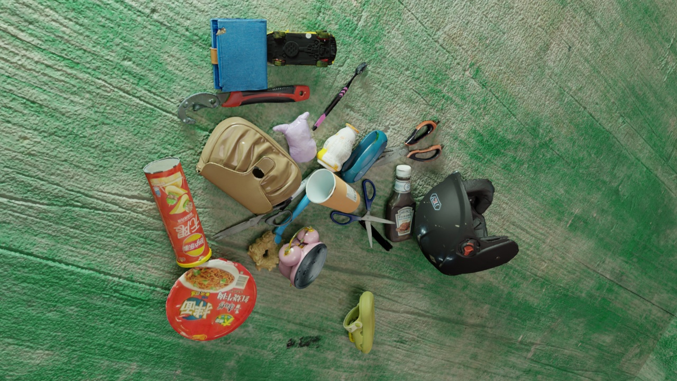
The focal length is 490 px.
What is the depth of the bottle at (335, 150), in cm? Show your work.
Edges: (353, 126), (324, 167)
Physical span: about 11.2 cm
Apparent span = sqrt((353 - 324)^2 + (167 - 126)^2) = 50 px
Depth = focal length * physical span / apparent span = 490 * 11.2 / 50 = 109.8 cm
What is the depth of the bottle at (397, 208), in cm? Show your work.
Edges: (406, 164), (395, 242)
Physical span: about 19.8 cm
Apparent span = sqrt((406 - 395)^2 + (242 - 164)^2) = 79 px
Depth = focal length * physical span / apparent span = 490 * 19.8 / 79 = 122.8 cm
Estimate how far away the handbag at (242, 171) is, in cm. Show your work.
Edges: (211, 132), (294, 193)
Physical span: about 20.7 cm
Apparent span = sqrt((294 - 211)^2 + (193 - 132)^2) = 103 px
Depth = focal length * physical span / apparent span = 490 * 20.7 / 103 = 98.5 cm
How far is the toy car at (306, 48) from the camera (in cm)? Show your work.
Edges: (266, 48), (336, 48)
Physical span: about 13.9 cm
Apparent span = 336 - 266 = 70 px
Depth = focal length * physical span / apparent span = 490 * 13.9 / 70 = 97.3 cm
